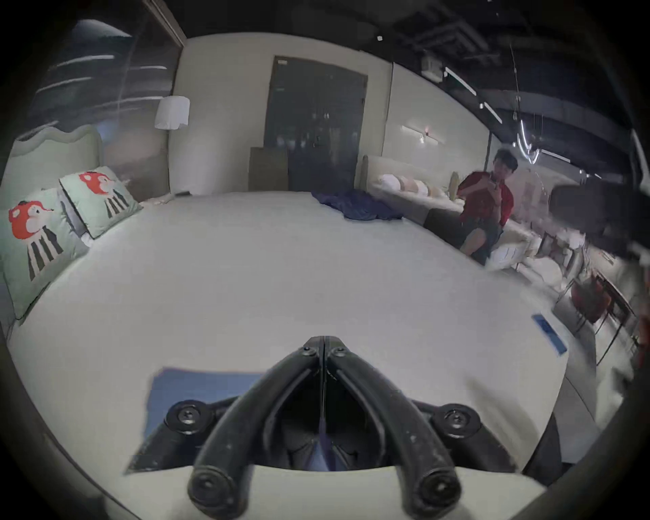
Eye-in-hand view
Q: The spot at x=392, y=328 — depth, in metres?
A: The camera is 0.278 metres from the spot at x=392, y=328.
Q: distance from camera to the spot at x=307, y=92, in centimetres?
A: Maybe 201.1 centimetres.
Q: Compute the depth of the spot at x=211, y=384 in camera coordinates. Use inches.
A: Looks like 6.4 inches.
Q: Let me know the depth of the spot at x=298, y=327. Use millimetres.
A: Looks like 263 millimetres.
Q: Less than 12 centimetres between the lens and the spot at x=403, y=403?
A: yes
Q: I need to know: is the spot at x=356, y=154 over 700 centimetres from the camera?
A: no
